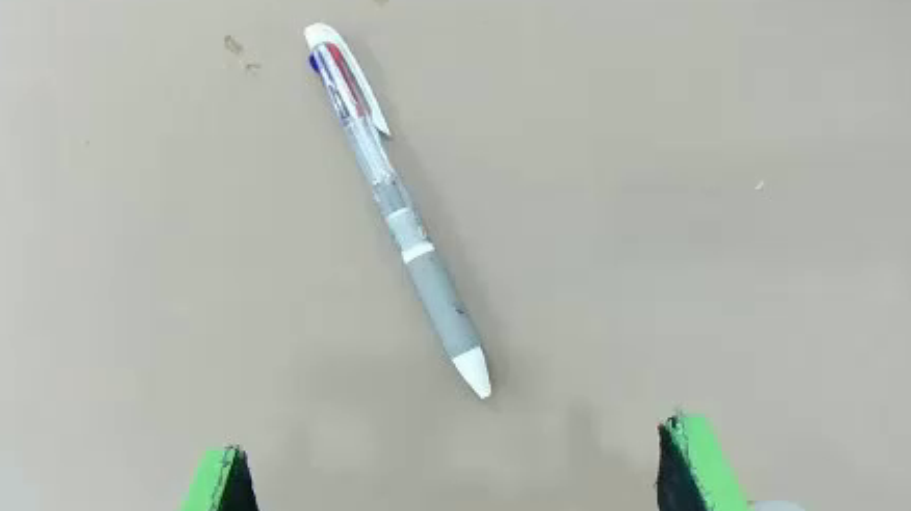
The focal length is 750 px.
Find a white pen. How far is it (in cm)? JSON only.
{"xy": [398, 210], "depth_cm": 24.8}
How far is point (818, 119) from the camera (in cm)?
23.4
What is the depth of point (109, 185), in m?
0.276
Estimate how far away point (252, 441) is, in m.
0.256
